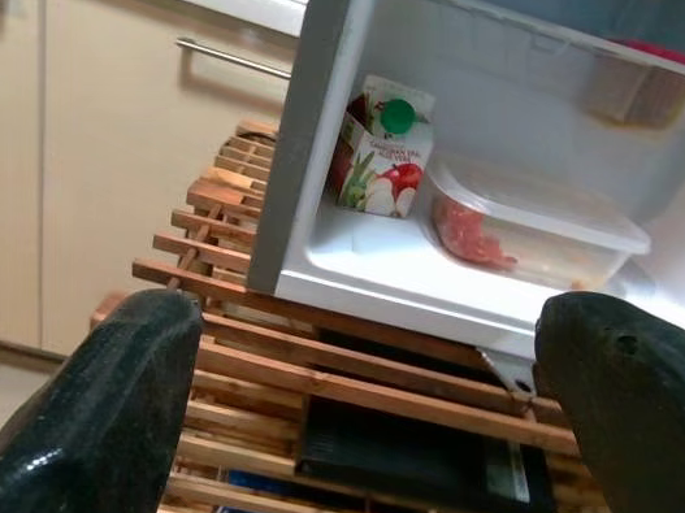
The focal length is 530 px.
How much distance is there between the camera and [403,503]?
0.47m

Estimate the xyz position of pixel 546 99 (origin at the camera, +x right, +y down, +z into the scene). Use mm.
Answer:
(196, -151, 511)

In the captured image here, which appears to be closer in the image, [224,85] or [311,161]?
[311,161]

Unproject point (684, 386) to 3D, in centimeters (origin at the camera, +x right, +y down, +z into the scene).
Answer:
(4.4, 1.7, 6.7)

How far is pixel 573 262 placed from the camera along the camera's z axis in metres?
0.46

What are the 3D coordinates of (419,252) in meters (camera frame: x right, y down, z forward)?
(0.063, -0.003, 0.439)

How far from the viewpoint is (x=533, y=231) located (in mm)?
442

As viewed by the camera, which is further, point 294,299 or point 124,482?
point 294,299

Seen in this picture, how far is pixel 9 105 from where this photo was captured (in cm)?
74.5

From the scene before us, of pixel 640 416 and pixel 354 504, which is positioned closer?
pixel 640 416

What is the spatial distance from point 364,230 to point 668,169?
12.75 inches

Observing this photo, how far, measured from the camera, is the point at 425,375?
14.76 inches

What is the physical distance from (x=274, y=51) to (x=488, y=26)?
0.33m

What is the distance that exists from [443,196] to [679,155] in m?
0.25

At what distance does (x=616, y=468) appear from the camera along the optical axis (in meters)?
0.08

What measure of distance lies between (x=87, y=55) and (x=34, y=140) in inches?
6.33

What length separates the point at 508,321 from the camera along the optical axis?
40.4cm

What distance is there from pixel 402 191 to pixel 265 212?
0.16 metres

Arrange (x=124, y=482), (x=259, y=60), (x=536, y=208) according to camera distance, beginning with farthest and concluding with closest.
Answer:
1. (x=259, y=60)
2. (x=536, y=208)
3. (x=124, y=482)

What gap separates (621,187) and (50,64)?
73.7 cm

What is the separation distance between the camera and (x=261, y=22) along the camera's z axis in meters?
0.68

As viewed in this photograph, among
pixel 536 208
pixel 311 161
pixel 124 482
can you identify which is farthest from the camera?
pixel 536 208

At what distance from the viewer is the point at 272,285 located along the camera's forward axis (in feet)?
1.25
